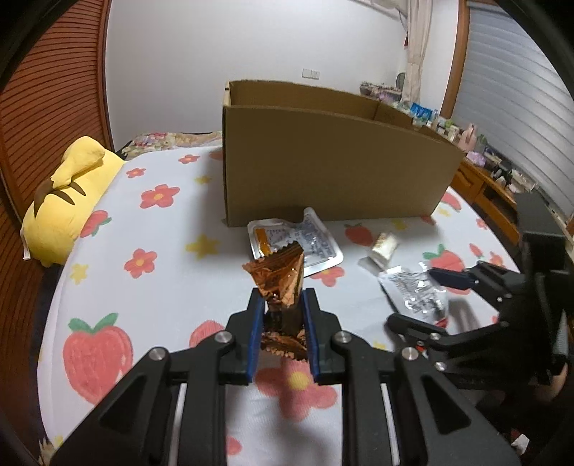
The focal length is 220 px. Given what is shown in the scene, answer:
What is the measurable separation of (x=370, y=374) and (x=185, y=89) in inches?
84.44

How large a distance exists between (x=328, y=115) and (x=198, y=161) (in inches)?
9.77

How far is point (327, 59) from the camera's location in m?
1.55

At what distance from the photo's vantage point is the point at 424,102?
150.3 cm

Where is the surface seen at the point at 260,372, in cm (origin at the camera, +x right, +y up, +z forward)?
(-1.7, -9.2, 13.0)

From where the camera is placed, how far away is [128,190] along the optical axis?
0.25 m

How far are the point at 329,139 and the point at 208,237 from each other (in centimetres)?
14.7

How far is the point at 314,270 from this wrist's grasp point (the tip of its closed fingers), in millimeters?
72

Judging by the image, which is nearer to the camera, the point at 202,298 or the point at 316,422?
the point at 316,422

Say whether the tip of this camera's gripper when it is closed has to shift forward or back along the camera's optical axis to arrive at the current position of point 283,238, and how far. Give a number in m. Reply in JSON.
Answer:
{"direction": "forward", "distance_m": 0.072}

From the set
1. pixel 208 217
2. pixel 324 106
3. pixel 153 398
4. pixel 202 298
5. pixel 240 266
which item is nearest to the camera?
pixel 153 398

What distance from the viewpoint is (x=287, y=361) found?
13.9 cm

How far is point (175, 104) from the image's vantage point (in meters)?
1.53

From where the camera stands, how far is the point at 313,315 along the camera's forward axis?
0.10 metres

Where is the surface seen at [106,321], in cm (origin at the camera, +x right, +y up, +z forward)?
(-14.9, -7.0, 12.9)

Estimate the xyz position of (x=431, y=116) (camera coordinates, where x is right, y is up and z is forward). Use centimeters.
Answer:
(130.6, 109.2, 142.7)

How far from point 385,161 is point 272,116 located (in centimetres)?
12.5

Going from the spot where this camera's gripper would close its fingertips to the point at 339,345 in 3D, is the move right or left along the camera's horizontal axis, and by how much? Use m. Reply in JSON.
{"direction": "right", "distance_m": 0.021}

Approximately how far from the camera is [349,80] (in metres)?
1.74

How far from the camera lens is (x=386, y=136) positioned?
0.18m

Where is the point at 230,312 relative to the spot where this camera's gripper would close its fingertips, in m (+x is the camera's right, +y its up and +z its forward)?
(-0.042, -0.023, 0.030)

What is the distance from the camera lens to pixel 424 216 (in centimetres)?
29.6

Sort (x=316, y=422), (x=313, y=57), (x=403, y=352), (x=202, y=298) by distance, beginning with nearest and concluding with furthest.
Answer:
(x=403, y=352), (x=316, y=422), (x=202, y=298), (x=313, y=57)

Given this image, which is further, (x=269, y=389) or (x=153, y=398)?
(x=269, y=389)

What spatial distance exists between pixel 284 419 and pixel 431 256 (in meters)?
0.24

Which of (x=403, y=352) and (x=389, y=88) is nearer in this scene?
(x=403, y=352)
